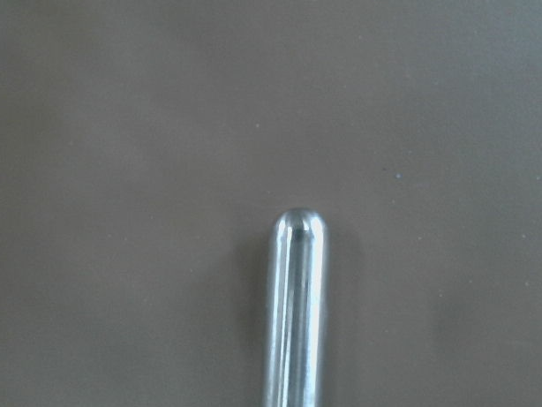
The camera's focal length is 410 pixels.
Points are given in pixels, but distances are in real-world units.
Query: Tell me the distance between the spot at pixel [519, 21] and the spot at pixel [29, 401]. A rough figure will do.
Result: 26 cm
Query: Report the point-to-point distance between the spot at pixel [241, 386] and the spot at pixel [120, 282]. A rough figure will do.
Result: Roughly 7 cm in a straight line.
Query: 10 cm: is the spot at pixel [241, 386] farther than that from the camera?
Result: Yes.
